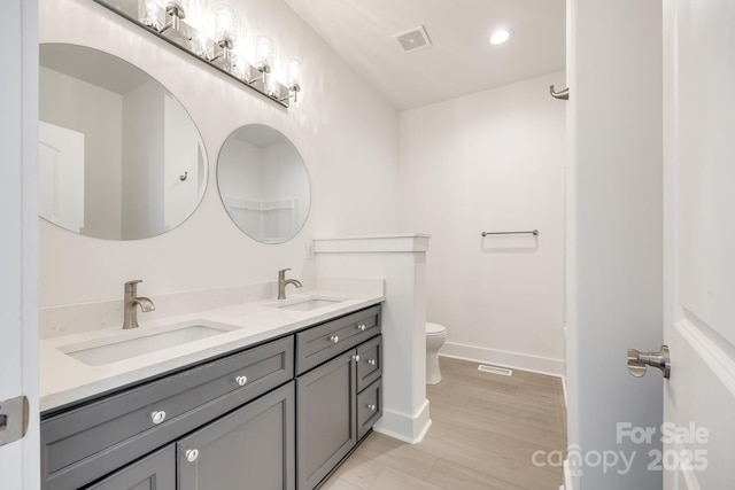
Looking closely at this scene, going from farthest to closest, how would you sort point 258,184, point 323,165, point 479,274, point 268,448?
point 479,274 > point 323,165 > point 258,184 > point 268,448

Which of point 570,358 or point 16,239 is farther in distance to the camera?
point 570,358

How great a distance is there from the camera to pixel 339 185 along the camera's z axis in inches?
99.7

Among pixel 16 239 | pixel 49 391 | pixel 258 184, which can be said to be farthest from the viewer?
pixel 258 184

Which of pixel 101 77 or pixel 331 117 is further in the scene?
pixel 331 117

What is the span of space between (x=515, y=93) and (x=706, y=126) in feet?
10.0

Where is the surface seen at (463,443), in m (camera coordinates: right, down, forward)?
(0.58, 1.19, 1.77)

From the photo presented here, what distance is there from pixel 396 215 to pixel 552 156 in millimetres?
1643

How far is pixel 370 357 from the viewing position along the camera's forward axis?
5.82 ft

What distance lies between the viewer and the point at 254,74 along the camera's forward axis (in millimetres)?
1723

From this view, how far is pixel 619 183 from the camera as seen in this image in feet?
3.18

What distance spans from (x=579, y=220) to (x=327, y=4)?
2.08m

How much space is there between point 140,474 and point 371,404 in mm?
1255

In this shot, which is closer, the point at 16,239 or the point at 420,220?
the point at 16,239

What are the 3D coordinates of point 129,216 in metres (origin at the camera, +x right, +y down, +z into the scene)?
(-1.00, -0.12, 1.23)

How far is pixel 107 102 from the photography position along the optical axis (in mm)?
1178

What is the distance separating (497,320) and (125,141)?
10.3 feet

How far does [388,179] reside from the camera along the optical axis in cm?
332

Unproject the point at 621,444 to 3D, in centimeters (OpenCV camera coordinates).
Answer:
(84, 66, 98)

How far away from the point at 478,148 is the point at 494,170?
0.29 metres

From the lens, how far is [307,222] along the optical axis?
85.7 inches

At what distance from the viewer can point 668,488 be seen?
0.55 m

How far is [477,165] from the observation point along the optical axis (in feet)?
10.1
